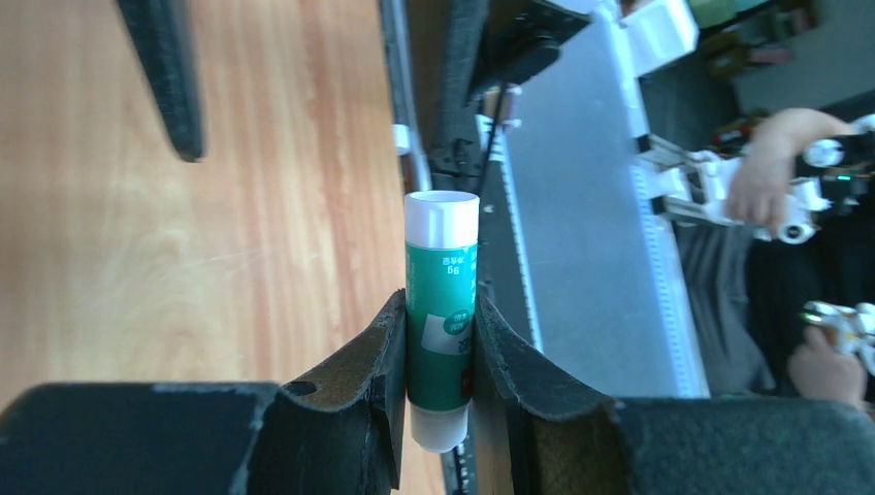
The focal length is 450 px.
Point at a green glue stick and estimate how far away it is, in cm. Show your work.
Location: (442, 309)
Opposite edges: (407, 322), (473, 322)
Apparent size = 473 − 407 = 66 px
Actual size ≈ 1.8 cm
Distance from the camera = focal length × actual size ÷ apparent size = 450 × 1.8 ÷ 66 = 12.3 cm
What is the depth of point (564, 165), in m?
0.565
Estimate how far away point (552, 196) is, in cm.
52.6
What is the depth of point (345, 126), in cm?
33.9
